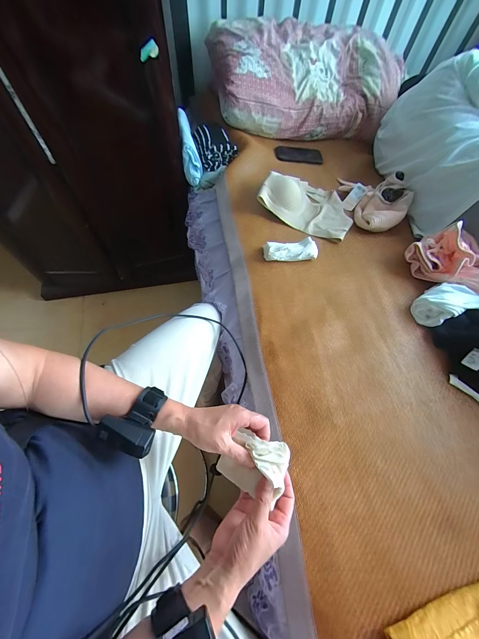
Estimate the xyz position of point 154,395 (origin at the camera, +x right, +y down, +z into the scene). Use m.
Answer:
(-0.120, 0.108, 0.355)

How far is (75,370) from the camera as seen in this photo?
0.341 metres

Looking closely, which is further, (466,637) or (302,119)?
(302,119)

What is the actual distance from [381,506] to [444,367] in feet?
1.058

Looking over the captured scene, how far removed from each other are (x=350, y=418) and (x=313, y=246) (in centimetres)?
42.5

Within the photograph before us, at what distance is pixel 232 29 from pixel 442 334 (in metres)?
1.187

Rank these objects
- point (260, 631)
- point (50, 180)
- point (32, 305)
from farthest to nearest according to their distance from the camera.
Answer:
point (32, 305) > point (50, 180) > point (260, 631)

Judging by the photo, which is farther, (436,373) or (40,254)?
(40,254)

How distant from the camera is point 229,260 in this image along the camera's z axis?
0.676m

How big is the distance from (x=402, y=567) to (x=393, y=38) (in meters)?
1.857

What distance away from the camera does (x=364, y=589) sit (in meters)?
0.368

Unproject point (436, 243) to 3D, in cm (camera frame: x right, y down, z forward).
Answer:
(50.4, -19.4, 63.9)

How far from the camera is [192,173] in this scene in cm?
81.4

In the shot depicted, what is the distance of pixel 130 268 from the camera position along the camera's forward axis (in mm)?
1122

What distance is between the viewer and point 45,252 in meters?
0.965

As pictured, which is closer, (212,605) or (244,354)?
(212,605)

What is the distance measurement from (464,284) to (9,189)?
1335 mm

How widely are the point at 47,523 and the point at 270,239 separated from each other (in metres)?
0.673

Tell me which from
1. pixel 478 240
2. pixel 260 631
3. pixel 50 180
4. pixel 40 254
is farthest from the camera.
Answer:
pixel 40 254

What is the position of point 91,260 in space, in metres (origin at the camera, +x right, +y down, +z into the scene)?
(-0.609, -0.245, 1.028)

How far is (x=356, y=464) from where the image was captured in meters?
0.443

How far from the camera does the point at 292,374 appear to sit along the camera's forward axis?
522 millimetres

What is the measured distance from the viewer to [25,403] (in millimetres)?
320
